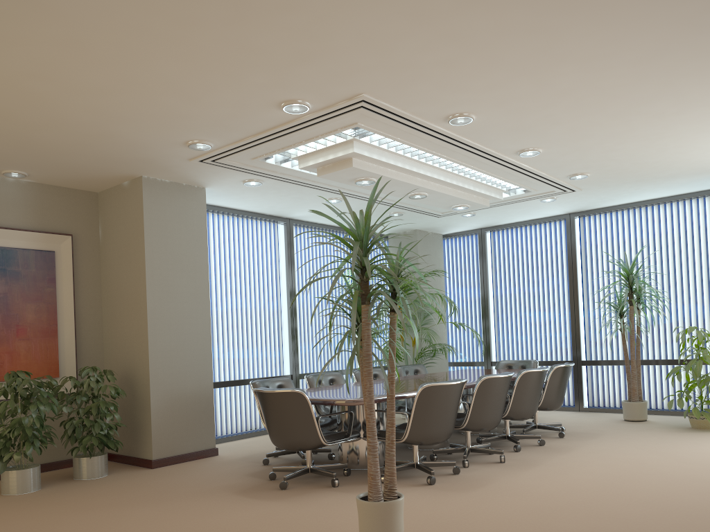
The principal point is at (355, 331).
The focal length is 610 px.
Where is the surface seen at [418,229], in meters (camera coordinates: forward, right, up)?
(10.21, 1.06, 1.69)

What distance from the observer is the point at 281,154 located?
590cm

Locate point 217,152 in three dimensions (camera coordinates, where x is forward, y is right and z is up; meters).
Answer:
(5.65, -1.27, 1.65)

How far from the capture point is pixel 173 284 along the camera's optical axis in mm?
6585

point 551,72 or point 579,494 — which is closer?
point 551,72

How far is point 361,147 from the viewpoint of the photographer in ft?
18.4

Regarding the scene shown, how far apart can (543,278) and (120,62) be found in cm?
753

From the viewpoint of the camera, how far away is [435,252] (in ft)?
34.7

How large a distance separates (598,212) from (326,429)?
558cm

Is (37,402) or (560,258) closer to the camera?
(37,402)

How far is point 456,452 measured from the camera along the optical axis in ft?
19.9

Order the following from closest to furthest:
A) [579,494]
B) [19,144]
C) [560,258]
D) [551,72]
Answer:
1. [551,72]
2. [579,494]
3. [19,144]
4. [560,258]

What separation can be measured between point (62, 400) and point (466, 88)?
185 inches

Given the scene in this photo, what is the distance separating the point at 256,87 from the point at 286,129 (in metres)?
0.84

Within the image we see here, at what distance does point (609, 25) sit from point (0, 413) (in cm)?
564

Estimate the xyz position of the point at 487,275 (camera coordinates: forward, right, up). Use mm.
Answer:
(10299, 2225, 938)

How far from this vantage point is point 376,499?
312 centimetres

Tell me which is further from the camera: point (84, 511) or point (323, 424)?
point (323, 424)

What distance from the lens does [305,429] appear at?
16.7 ft

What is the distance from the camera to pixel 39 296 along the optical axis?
637 cm

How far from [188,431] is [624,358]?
248 inches

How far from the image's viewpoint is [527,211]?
909cm

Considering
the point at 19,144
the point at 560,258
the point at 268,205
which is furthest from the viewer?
the point at 560,258
